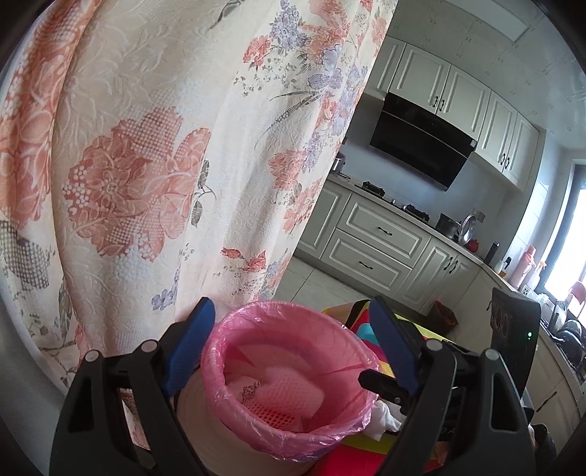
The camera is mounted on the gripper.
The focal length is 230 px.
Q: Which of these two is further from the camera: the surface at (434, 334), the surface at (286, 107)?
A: The surface at (434, 334)
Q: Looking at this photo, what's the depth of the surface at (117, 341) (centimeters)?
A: 12.6 cm
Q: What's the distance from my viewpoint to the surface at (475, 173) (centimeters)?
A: 165.0 cm
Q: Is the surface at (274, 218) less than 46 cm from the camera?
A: Yes
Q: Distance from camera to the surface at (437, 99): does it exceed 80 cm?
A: Yes
